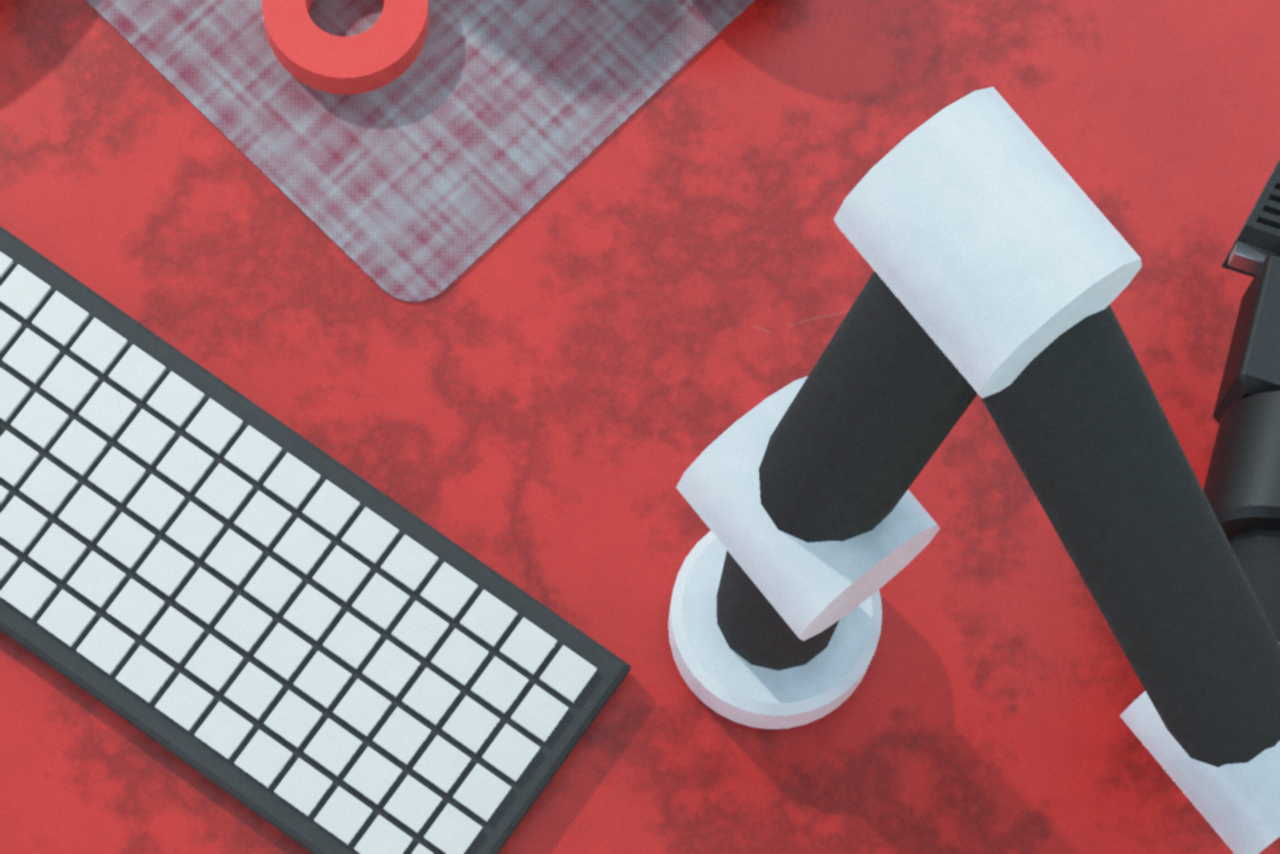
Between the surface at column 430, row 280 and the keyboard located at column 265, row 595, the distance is 0.15 meters.
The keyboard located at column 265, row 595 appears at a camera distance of 1.43 meters.
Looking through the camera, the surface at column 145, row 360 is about 1.46 meters away.
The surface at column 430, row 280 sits 1.48 meters from the camera.
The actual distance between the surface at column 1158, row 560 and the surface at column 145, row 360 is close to 0.46 meters.
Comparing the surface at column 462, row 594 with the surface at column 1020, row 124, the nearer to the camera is the surface at column 1020, row 124.
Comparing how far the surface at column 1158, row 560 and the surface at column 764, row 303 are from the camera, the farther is the surface at column 764, row 303.
